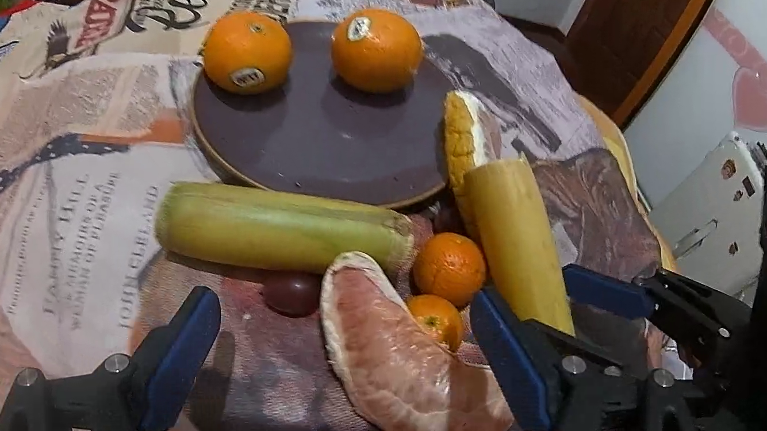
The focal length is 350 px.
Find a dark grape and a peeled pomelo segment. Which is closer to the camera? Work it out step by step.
Dark grape: pixel (291, 294), depth ≈ 15.0 cm
Peeled pomelo segment: pixel (403, 366), depth ≈ 11.9 cm
Depths: 11.9 < 15.0
Closer to the camera: peeled pomelo segment
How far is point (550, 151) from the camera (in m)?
0.261
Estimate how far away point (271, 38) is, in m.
0.209
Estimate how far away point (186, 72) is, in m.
0.237
